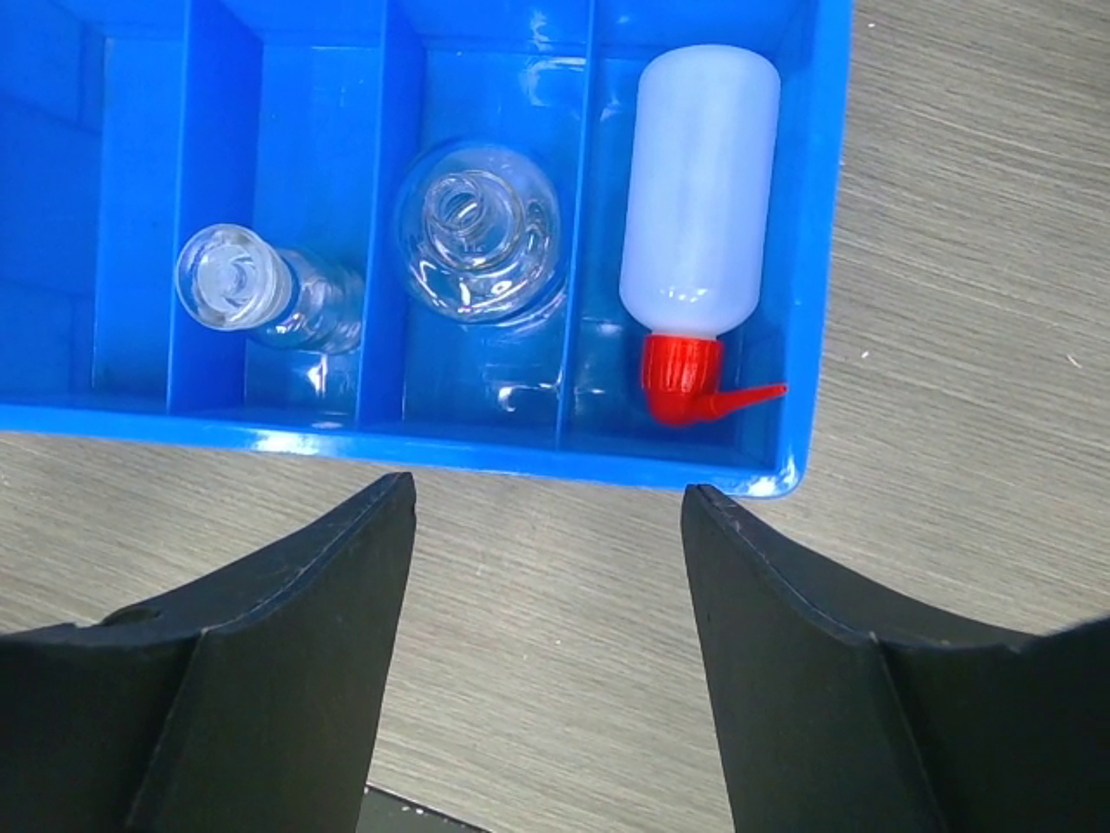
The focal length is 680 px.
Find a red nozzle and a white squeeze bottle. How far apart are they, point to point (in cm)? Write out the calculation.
Red nozzle: at (680, 365), depth ≈ 28.1 cm
White squeeze bottle: at (706, 104), depth ≈ 26.3 cm
Gap in the image plane ≈ 10.1 cm
Depth gap = 28.1 − 26.3 = 1.8 cm
Straight-line distance = √(gap in the image plane² + depth gap²) = √(10.1² + 1.8²) = 10.3 cm
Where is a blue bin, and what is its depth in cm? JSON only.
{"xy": [160, 120], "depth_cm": 33.5}
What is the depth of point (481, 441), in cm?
26.1
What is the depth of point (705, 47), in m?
0.26
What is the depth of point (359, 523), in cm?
11.3
